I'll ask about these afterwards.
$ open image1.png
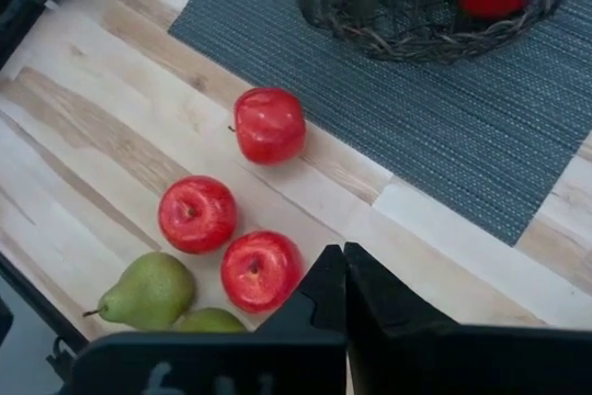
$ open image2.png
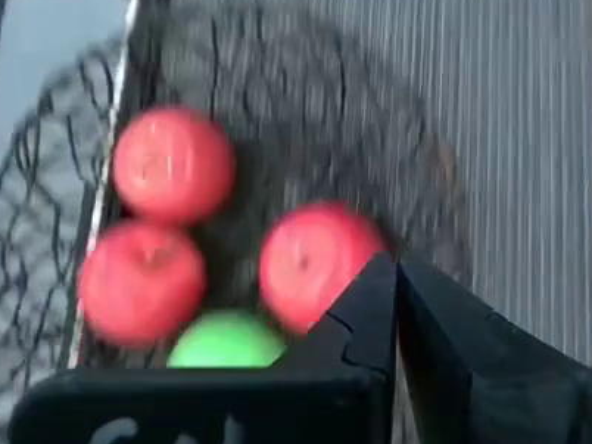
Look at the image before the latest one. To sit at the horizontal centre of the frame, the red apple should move right.
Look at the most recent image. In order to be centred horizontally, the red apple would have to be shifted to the right.
